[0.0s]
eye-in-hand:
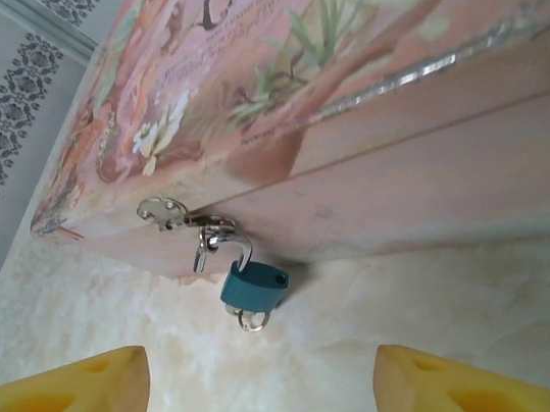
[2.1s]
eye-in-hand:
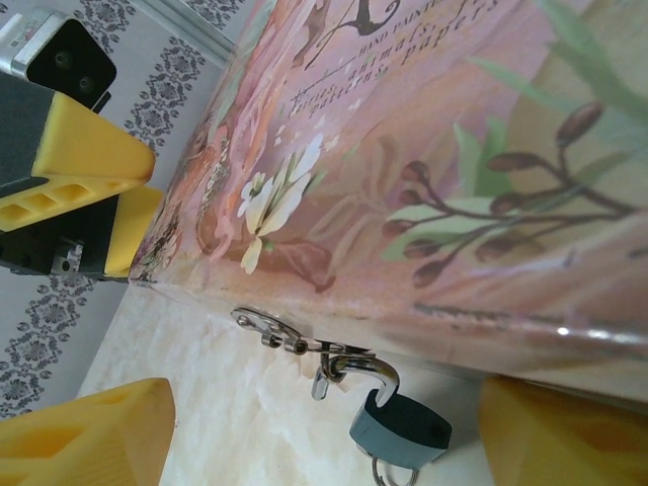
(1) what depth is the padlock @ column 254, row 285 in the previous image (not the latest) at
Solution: 16.1 cm
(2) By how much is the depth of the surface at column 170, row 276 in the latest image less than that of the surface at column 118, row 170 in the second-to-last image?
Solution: 2.5 cm
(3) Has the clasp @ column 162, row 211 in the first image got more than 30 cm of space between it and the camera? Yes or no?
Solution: No
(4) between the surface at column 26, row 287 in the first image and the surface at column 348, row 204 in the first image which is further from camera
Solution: The surface at column 26, row 287 in the first image
